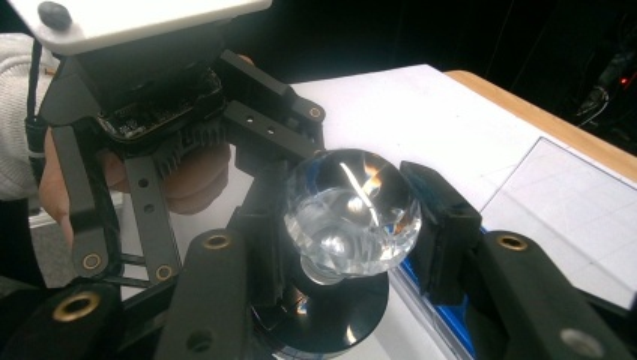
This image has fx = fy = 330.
**Guess how far the spot at (299, 161) is from the lens.**
141 mm

**Which one is less deep in the scene, the spot at (365, 42) or the spot at (373, 189)?**
the spot at (373, 189)

**How far back from the lens is the spot at (129, 147)?**
120 mm

**Give the depth of the spot at (481, 75) relative to the camera.**
1376 mm

